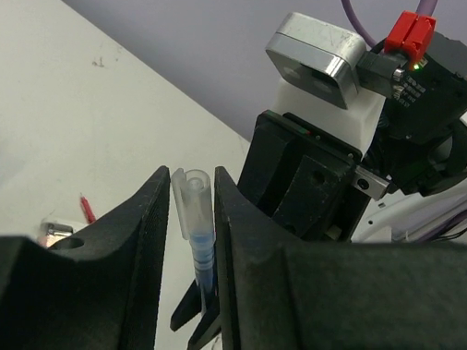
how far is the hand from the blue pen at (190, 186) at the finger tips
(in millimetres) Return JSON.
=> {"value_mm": 17}
